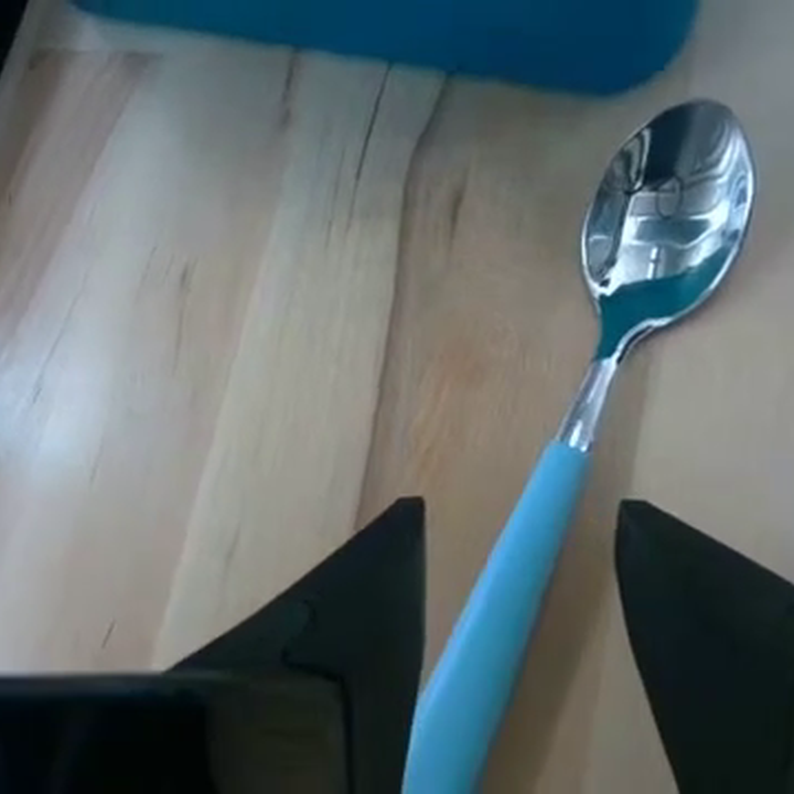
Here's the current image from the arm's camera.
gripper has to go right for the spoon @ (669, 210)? yes
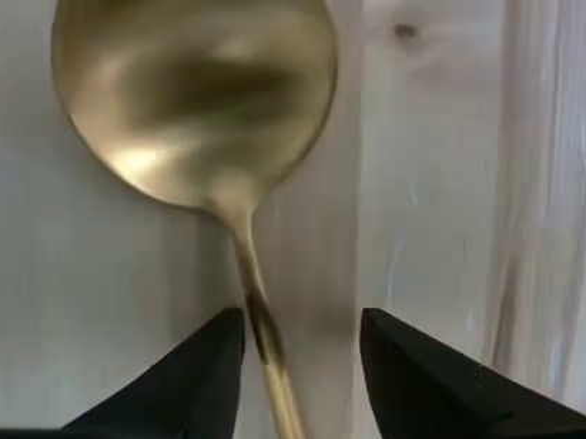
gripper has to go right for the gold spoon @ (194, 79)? no
